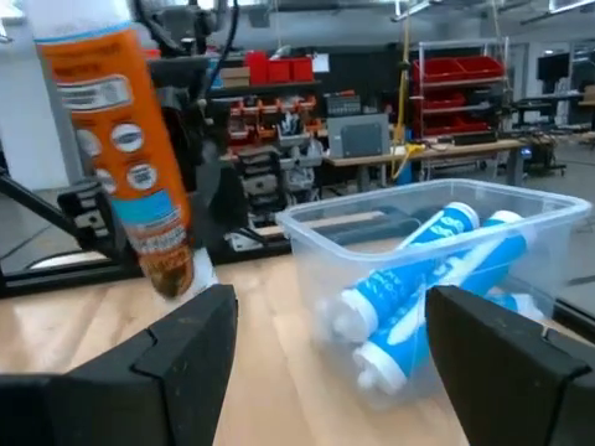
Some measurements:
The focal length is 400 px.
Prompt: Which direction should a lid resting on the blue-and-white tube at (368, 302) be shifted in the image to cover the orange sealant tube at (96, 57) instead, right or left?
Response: Left.

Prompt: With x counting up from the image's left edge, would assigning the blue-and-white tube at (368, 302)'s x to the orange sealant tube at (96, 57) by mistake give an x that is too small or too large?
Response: Too large.

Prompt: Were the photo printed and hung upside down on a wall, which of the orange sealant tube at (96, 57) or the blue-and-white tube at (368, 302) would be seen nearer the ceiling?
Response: The blue-and-white tube.

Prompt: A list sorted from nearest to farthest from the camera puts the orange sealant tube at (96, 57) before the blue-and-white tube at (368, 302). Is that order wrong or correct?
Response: Correct.

